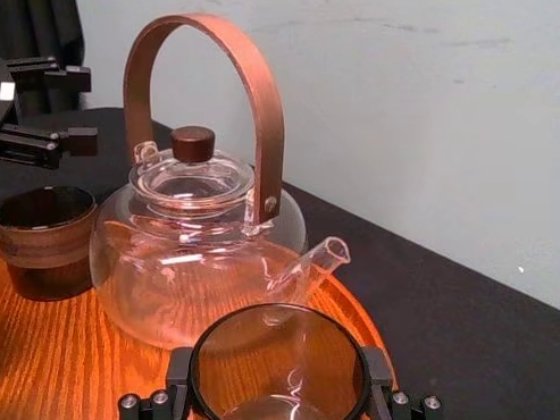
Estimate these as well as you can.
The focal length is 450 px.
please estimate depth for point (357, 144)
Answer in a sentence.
The camera is separated from point (357, 144) by 45.3 cm.

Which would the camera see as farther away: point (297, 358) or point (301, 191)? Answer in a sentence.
Of point (297, 358) and point (301, 191), the camera is farther from point (301, 191).

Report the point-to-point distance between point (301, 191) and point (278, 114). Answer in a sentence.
A string stretched from point (301, 191) to point (278, 114) would measure 29.0 cm.

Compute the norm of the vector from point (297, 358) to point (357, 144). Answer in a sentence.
From point (297, 358) to point (357, 144) it is 29.7 cm.

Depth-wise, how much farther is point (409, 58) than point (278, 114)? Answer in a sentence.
The additional distance from the camera to point (409, 58), beyond point (278, 114), is 15.6 cm.

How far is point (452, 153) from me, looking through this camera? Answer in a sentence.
The z-distance from the camera to point (452, 153) is 38.1 cm.

